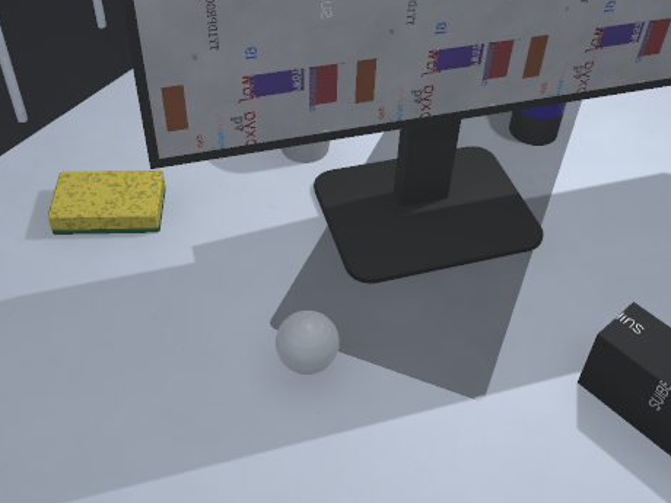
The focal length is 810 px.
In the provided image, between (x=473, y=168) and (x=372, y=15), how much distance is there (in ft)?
0.97

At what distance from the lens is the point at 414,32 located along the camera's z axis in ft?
2.32

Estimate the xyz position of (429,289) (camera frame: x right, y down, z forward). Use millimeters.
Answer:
(94, 38, 814)

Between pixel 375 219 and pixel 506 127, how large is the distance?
246 mm

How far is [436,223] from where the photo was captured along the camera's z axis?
863 mm

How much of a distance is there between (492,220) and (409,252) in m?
0.10

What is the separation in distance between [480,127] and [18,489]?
2.113 ft

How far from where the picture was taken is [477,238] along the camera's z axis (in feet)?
2.79

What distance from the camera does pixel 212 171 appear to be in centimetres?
92.6

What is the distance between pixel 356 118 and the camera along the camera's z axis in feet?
2.49

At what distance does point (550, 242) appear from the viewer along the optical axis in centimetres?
86.3

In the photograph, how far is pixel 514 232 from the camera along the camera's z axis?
85.8 centimetres

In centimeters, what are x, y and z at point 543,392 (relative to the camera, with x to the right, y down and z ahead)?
(18.8, 12.8, 73.4)

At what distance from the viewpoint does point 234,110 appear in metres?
0.71

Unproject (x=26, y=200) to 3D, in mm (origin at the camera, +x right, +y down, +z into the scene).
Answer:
(-333, -55, 885)

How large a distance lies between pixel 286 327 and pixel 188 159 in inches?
6.95

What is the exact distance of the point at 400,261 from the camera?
82.5 centimetres
